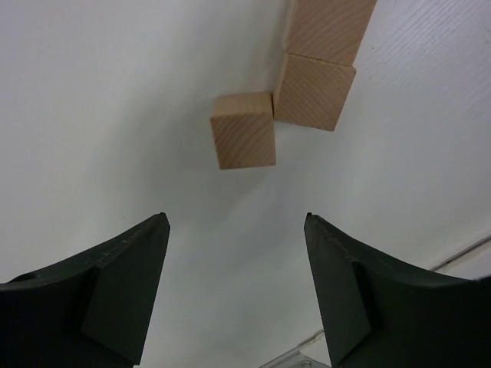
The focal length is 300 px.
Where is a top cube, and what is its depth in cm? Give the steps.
Pixel: (324, 30)
Edges: (288, 18), (364, 33)
Apparent size = √((364 − 288)² + (33 − 18)²) = 77 px
Actual size ≈ 3.0 cm
Depth = focal length × actual size ÷ apparent size = 300 × 3.0 ÷ 77 = 11.7 cm
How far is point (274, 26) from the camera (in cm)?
14.3
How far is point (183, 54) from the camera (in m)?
0.151
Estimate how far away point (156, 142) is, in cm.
18.0
